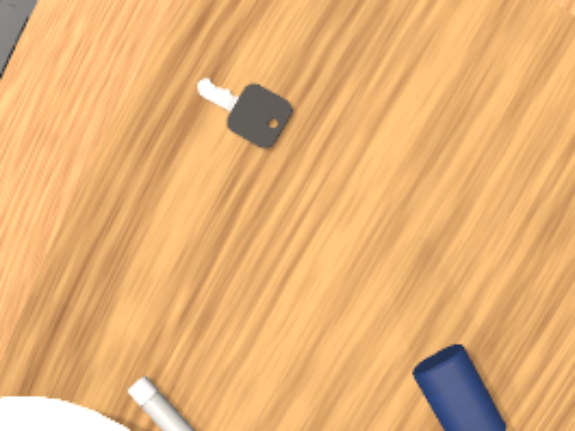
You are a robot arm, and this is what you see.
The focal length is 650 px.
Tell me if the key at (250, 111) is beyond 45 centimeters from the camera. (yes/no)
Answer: No
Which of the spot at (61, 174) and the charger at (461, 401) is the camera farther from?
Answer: spot at (61, 174)
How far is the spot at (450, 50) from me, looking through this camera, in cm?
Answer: 25.8
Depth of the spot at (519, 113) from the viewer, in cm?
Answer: 25.6
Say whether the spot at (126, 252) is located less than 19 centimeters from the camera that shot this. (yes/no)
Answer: No
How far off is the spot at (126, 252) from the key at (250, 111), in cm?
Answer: 8.0
